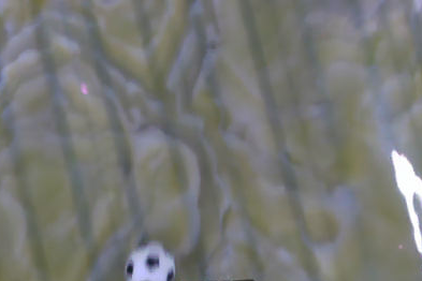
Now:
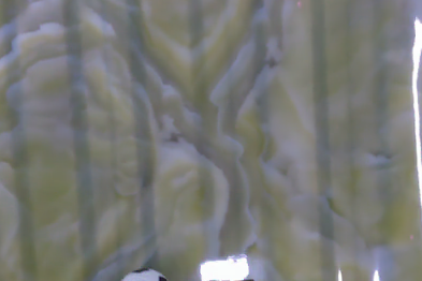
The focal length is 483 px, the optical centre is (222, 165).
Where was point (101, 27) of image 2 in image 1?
[68, 46]
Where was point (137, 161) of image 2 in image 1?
[116, 152]
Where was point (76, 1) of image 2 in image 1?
[45, 29]
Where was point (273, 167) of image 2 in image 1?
[232, 135]
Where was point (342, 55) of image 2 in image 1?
[271, 28]
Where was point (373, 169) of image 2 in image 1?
[319, 119]
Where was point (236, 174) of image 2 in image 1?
[202, 146]
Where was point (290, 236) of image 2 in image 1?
[259, 191]
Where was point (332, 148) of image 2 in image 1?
[279, 108]
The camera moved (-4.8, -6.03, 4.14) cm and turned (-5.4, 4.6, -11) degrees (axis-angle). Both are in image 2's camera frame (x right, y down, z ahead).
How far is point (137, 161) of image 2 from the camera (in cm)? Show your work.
In image 1: (116, 152)
Lens distortion: small
Without the rotation = (116, 152) rotated by (5.4, -4.6, 11) degrees = (83, 81)
Parallax in y = 81 − 161 = -80 px
Pixels from centre = 81 − 165 = -84 px
Depth = (focal length × move down − pixels from centre × move ahead) / parallax = (483 × (-6.03) − (-84) × 4.14) / (-80) = (-2912.49 − (-347.76)) / (-80) = -2564.73 / (-80) = 32.1 cm
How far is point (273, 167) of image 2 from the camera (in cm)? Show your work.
In image 1: (232, 135)
Lens distortion: small
Without the rotation = (232, 135) rotated by (5.4, -4.6, 11) degrees = (203, 88)
Parallax in y = 88 − 167 = -79 px
Pixels from centre = 88 − 165 = -77 px
Depth = (focal length × move down − pixels from centre × move ahead) / parallax = (483 × (-6.03) − (-77) × 4.14) / (-79) = (-2912.49 − (-318.78)) / (-79) = -2593.71 / (-79) = 32.8 cm
